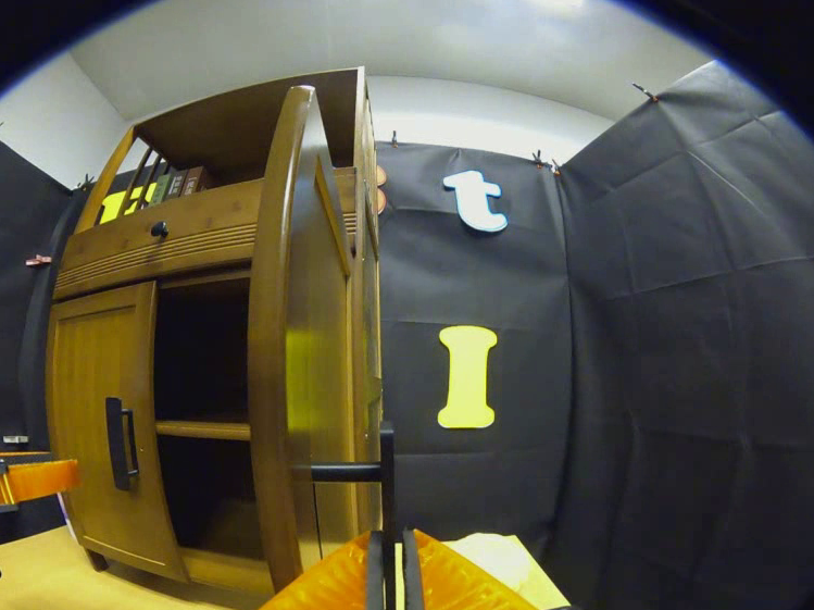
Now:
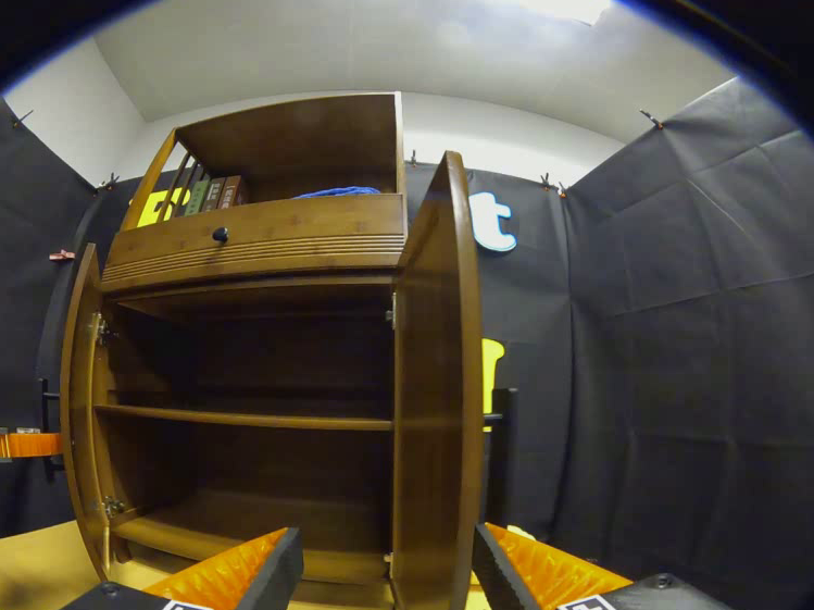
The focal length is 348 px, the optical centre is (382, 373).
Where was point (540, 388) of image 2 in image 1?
[538, 379]
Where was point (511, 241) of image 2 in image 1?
[501, 221]
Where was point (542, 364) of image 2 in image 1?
[540, 352]
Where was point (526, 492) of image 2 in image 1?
[525, 490]
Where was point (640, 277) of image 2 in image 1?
[643, 256]
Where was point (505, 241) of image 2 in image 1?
[495, 221]
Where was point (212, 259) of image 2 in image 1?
[153, 256]
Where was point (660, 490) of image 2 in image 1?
[667, 493]
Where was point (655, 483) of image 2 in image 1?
[663, 484]
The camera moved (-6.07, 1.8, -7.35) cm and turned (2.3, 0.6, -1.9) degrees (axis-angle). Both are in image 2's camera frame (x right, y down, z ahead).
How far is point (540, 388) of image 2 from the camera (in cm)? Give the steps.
Same point in image 1: (538, 379)
Lens distortion: too large to triangulate
Estimated depth: about 103.9 cm
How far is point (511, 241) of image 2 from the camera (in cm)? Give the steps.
Same point in image 1: (501, 221)
Lens distortion: too large to triangulate
Estimated depth: about 106.5 cm
